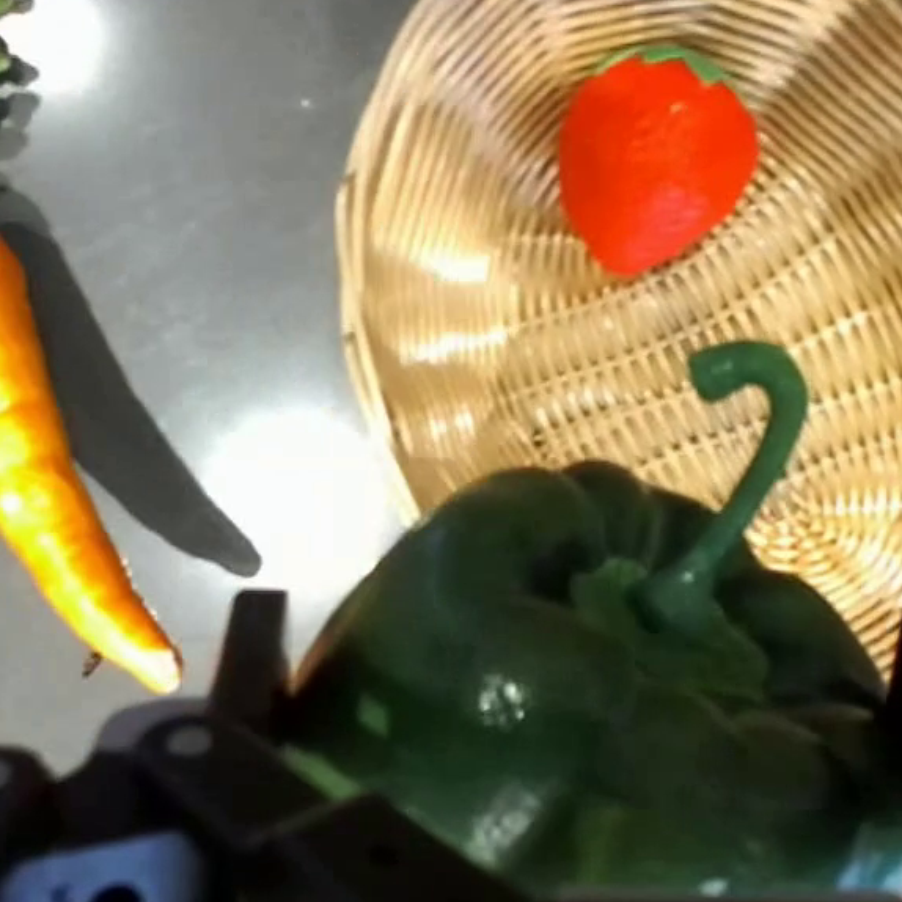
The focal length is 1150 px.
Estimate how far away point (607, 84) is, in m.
0.26
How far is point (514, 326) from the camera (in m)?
0.31
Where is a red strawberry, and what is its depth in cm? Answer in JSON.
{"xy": [659, 148], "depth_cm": 25.9}
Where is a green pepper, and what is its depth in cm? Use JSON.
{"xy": [596, 690], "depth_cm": 13.6}
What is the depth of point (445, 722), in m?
0.14
